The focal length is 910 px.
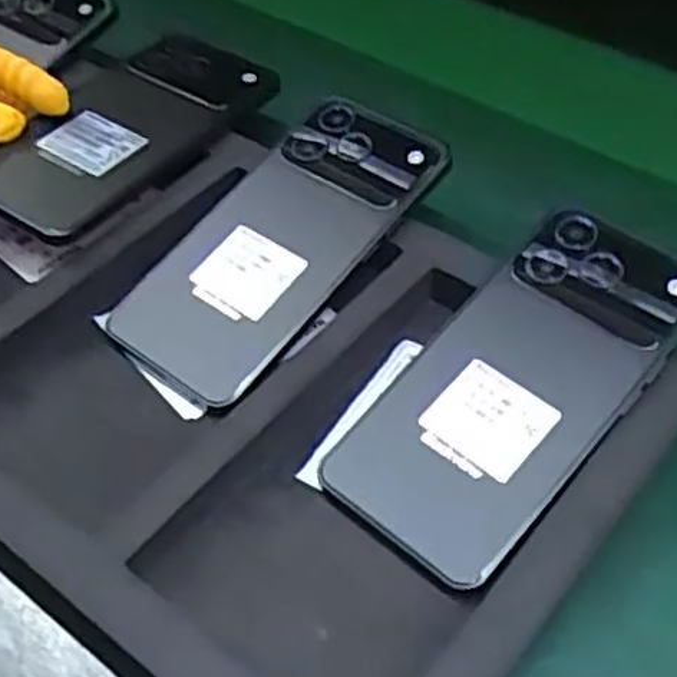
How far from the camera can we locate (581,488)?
320mm

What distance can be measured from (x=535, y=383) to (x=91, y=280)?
0.675 feet

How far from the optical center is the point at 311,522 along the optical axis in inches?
13.32

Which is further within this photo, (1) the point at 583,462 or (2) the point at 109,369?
(2) the point at 109,369

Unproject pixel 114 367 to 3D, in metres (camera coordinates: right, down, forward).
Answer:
(-0.096, 0.013, 0.389)

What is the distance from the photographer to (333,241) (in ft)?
1.306

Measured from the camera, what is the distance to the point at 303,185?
0.413m

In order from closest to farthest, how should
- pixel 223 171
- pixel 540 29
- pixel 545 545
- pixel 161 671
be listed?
1. pixel 161 671
2. pixel 545 545
3. pixel 223 171
4. pixel 540 29

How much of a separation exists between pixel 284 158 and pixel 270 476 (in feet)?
0.504

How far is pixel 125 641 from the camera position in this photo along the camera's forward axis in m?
0.282

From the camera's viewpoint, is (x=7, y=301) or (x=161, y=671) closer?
(x=161, y=671)

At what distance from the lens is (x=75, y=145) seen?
1.399 feet

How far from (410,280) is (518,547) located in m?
0.131

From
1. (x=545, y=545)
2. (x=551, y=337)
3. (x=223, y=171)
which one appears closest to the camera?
(x=545, y=545)

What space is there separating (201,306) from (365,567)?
5.32 inches

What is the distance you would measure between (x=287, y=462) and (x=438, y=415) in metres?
0.061

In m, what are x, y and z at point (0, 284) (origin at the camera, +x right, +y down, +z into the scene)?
(-0.156, -0.025, 0.420)

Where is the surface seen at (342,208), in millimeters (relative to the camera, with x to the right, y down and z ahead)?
(2, -57, 404)

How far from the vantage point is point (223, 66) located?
479 mm

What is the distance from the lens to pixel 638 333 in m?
0.346

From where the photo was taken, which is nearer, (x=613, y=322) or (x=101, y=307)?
(x=613, y=322)

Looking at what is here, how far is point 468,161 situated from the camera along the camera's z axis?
19.00 inches
